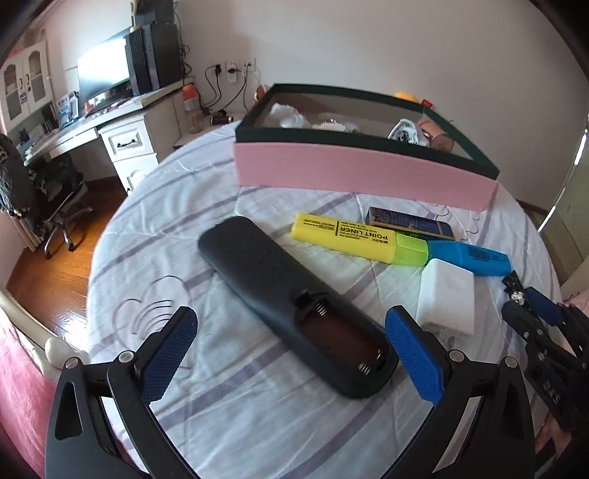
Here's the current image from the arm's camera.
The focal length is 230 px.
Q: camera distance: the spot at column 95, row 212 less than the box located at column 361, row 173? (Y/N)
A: N
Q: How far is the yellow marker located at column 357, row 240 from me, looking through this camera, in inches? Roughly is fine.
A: I'd estimate 6 in.
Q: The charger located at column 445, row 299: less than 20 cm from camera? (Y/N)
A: Y
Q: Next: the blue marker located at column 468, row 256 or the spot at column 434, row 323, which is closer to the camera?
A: The spot at column 434, row 323.
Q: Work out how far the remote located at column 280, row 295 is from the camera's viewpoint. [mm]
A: Its depth is about 121 mm.
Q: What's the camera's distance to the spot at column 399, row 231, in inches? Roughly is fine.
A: Roughly 6 in from the viewpoint.
